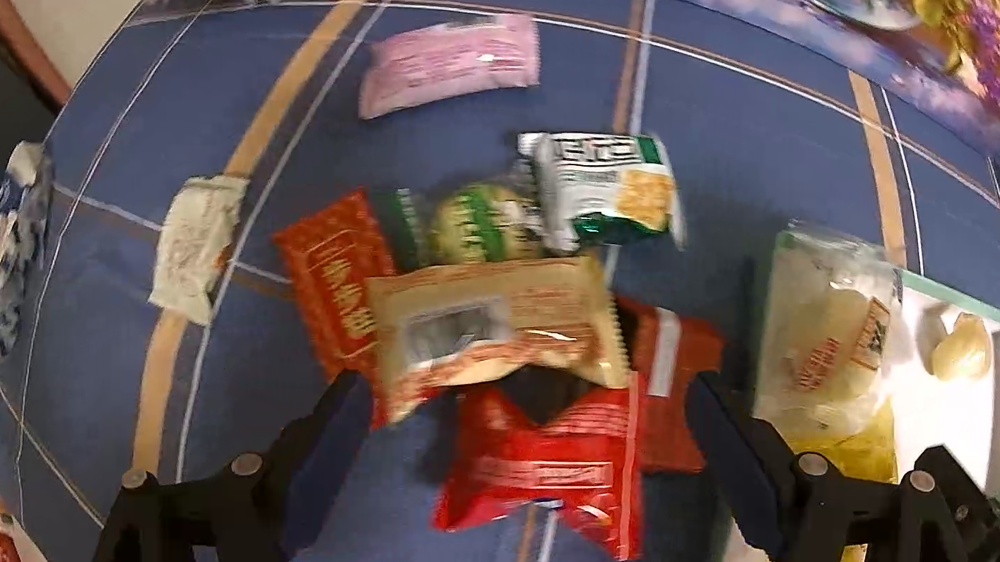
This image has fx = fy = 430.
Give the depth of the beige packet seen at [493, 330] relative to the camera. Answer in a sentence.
In camera coordinates, the beige packet seen at [493, 330] has a depth of 148 mm.
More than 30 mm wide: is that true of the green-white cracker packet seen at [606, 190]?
yes
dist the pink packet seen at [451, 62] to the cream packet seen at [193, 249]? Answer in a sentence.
The distance of the pink packet seen at [451, 62] from the cream packet seen at [193, 249] is about 180 mm.
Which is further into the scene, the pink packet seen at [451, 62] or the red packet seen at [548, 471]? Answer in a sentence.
Seen from the camera, of the pink packet seen at [451, 62] and the red packet seen at [548, 471] the further one is the pink packet.
